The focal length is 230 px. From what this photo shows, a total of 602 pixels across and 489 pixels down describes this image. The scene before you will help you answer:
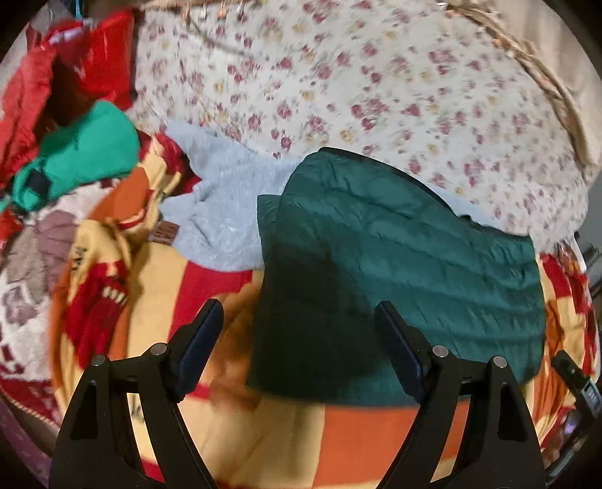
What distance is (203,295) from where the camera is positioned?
24.2 centimetres

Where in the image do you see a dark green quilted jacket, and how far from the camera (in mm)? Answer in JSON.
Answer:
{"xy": [395, 263], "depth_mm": 192}

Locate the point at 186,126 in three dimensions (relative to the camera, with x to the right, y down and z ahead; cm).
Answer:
(-18.6, -19.9, 31.6)

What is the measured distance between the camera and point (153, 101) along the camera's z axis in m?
0.347

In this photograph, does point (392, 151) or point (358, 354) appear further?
point (392, 151)

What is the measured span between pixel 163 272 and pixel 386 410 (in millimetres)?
303

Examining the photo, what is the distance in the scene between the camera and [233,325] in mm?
223

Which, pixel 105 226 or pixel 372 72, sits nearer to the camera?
pixel 105 226

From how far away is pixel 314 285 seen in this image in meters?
0.172

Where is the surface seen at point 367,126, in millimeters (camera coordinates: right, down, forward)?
(122, -210, 356)

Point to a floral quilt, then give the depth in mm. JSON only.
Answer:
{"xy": [376, 93], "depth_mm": 333}

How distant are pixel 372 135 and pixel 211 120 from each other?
11.51 inches

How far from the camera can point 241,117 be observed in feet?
1.180

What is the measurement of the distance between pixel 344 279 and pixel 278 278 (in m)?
0.051

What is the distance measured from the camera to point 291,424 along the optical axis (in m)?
0.168

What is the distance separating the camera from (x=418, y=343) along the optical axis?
2.94 inches

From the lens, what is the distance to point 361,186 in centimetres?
22.7

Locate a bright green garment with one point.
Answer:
[87, 154]

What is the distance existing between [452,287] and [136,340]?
1.077ft

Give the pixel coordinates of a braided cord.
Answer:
(545, 75)

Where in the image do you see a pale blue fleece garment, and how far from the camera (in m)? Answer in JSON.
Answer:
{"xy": [226, 211], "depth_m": 0.319}

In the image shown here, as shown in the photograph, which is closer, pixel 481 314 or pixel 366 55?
pixel 481 314
